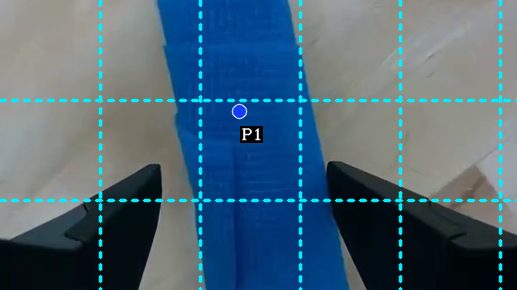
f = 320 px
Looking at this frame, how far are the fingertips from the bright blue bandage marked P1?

Distance from the fingertips to the bright blue bandage marked P1: 1.0 inches.

